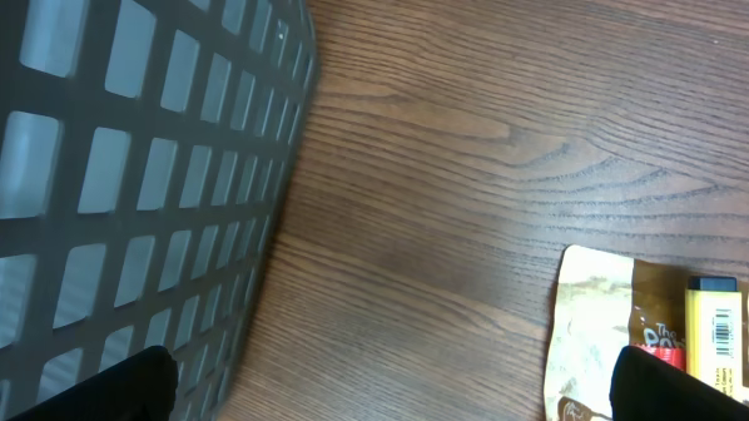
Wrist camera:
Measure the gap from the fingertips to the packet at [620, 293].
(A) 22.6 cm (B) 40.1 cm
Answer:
A
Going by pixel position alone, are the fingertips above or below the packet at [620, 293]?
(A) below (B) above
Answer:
A
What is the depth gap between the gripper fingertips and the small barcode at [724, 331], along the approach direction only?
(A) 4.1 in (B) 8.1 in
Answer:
A
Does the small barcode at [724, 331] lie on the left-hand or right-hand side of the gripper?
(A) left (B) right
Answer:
B
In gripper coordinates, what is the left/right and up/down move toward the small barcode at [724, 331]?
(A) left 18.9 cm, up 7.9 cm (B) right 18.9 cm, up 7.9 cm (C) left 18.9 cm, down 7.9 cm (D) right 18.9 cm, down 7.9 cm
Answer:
D
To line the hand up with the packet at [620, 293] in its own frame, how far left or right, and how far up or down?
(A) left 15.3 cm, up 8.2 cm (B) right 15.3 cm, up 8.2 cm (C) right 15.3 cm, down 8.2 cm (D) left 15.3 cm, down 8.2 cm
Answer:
C
